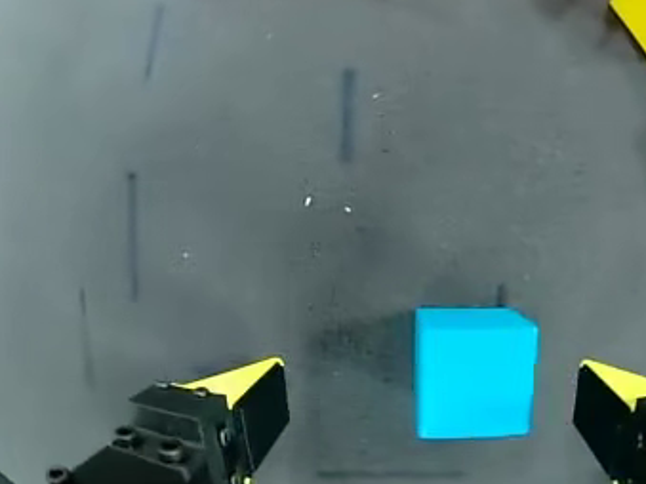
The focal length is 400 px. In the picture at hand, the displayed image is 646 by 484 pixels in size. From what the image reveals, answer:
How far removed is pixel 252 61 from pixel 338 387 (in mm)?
116

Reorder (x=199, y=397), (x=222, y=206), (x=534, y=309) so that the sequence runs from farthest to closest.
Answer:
1. (x=222, y=206)
2. (x=534, y=309)
3. (x=199, y=397)

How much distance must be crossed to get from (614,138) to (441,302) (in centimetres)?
8.3

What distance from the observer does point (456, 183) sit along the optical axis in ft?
0.390

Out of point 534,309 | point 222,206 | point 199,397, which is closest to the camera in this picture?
point 199,397

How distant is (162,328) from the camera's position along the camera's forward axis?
14.1cm

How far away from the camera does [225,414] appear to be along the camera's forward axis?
0.077 meters

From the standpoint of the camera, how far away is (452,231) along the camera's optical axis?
0.119 m

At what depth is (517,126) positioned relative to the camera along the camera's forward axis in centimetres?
11.5

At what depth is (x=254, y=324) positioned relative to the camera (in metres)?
0.133

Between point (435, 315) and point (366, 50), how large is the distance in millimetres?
89

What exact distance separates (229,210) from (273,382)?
0.059 meters

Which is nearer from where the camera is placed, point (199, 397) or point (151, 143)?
point (199, 397)

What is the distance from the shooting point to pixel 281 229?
5.14 inches

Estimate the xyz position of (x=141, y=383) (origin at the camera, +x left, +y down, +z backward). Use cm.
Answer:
(7.6, 5.6, -14.4)

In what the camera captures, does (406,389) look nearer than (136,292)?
Yes

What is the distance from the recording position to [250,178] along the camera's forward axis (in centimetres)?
13.3

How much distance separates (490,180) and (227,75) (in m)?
0.100

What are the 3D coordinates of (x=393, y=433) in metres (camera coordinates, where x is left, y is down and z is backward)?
(-0.020, 0.065, -0.124)

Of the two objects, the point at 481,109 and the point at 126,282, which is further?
the point at 126,282

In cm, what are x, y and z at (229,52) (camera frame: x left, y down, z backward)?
(3.8, -6.8, -13.6)

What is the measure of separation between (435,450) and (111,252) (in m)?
0.140

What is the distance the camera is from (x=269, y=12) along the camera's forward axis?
5.22 inches
